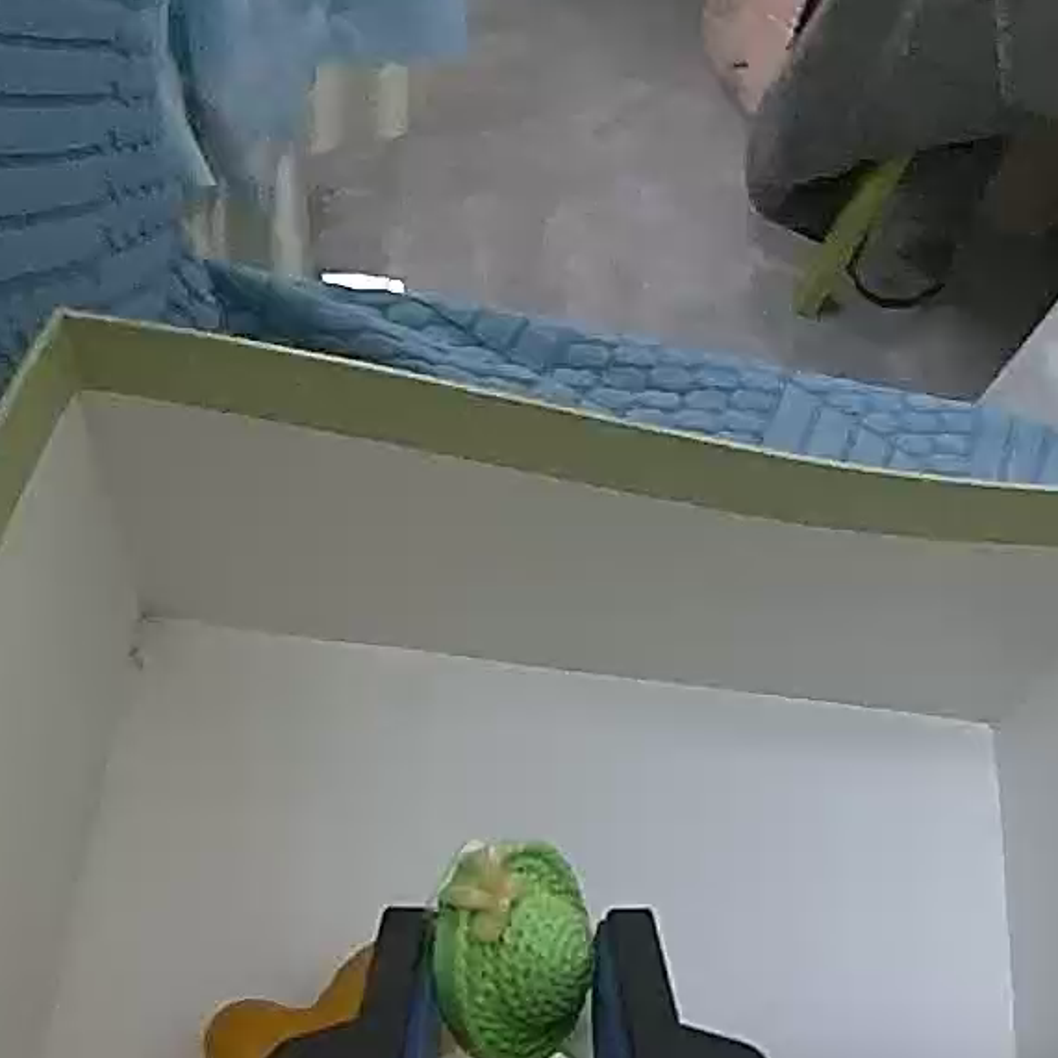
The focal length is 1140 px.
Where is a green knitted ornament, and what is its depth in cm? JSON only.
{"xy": [510, 914], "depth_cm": 11.2}
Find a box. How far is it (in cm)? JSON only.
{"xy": [252, 629], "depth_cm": 28.5}
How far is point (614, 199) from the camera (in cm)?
102.6
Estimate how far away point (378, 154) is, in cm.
102.5
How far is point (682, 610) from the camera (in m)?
0.255
